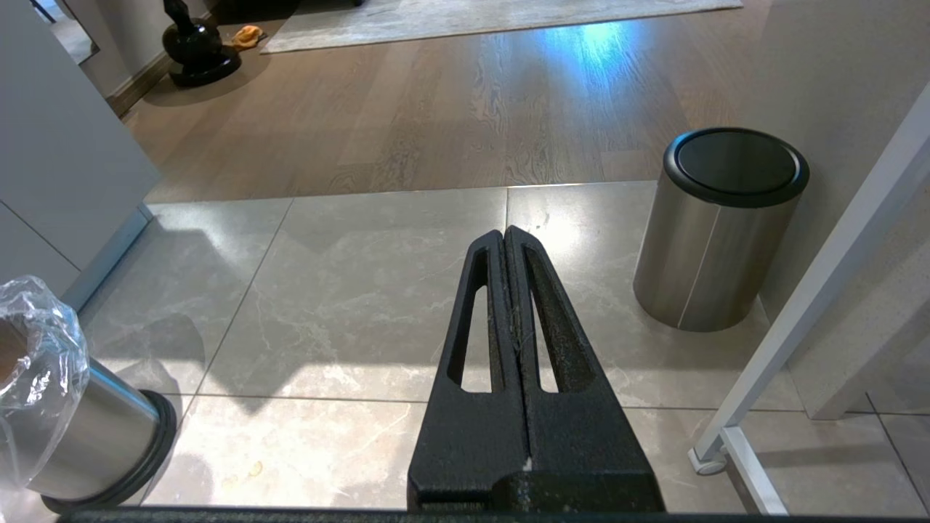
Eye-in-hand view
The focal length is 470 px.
The longest side of the bag-lined steel trash bin near 734,176 is approximately 36 cm.
Relative to the camera, the bag-lined steel trash bin near 734,176 sits at a depth of 71 cm.
The physical width of the bag-lined steel trash bin near 734,176 comes out to 20 cm.
